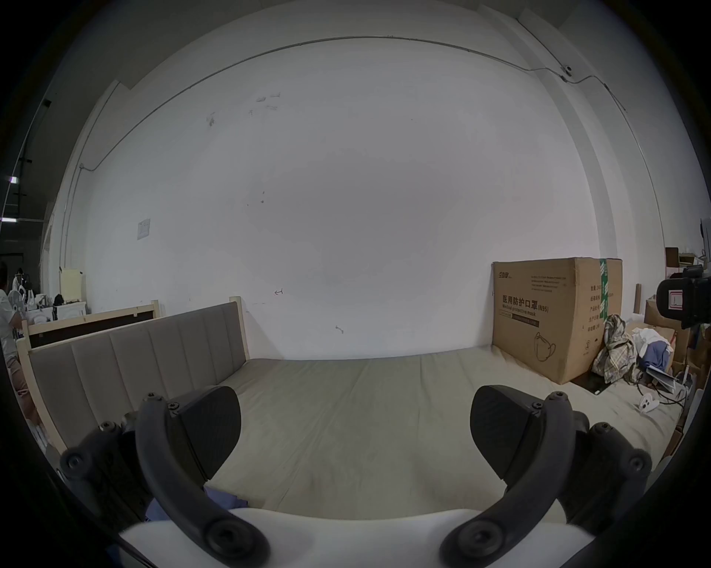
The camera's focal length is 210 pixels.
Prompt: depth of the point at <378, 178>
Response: 107.6 cm.

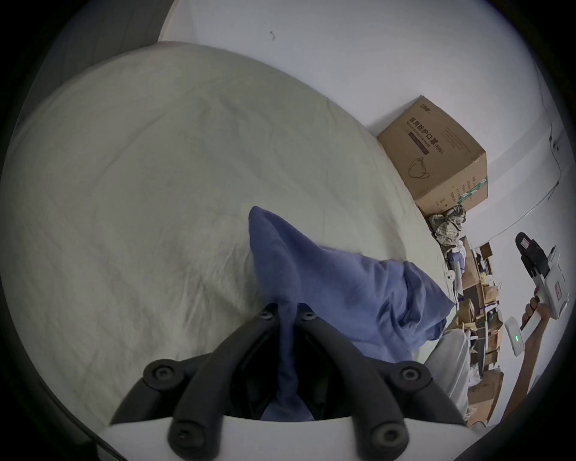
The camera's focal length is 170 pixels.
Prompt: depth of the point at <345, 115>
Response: 71.0 cm.

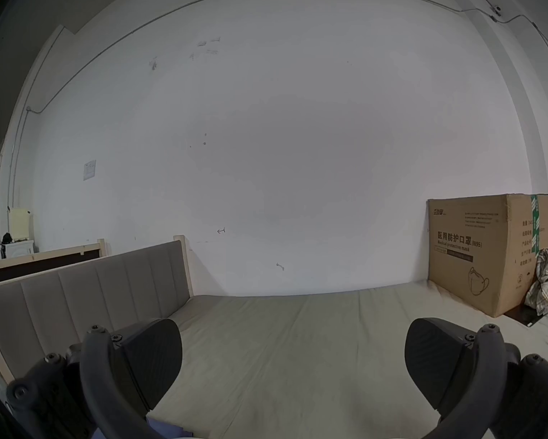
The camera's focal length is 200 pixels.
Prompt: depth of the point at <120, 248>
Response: 129.6 cm.

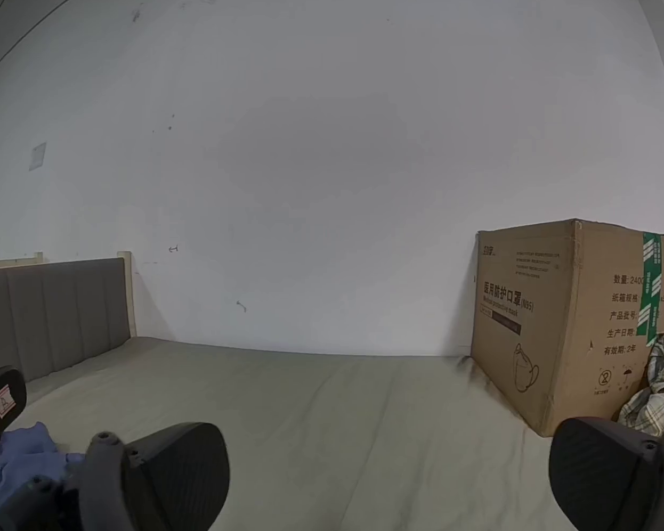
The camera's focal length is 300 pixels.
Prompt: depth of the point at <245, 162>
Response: 116.1 cm.

